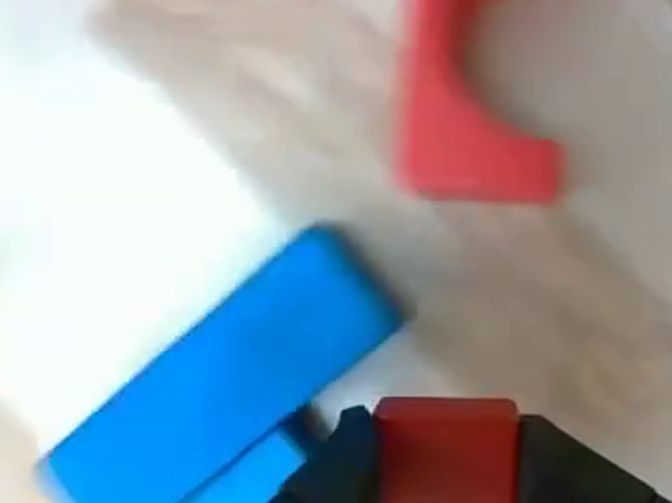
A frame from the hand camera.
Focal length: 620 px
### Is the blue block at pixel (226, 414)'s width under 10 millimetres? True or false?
False

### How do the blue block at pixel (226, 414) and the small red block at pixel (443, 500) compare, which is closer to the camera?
Pretty sure it's the small red block.

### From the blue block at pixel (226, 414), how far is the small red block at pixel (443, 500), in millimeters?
approx 61 millimetres

